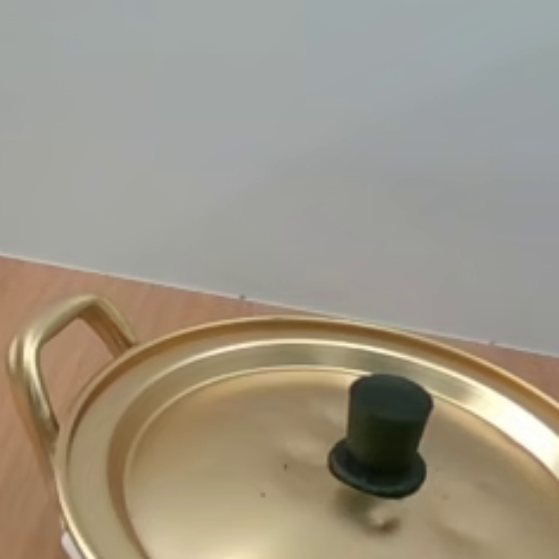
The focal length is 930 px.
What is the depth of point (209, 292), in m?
0.491
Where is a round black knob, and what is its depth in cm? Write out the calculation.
Pixel: (377, 458)
Edges: (374, 493), (387, 375)
Size in the image = sqrt((387 - 374)^2 + (493 - 375)^2) = 119 px
Real size ≈ 3.2 cm
Distance from the camera = focal length * real size / size in the image = 930 * 3.2 / 119 = 25.0 cm
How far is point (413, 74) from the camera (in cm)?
42.9
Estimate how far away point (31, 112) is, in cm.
44.1
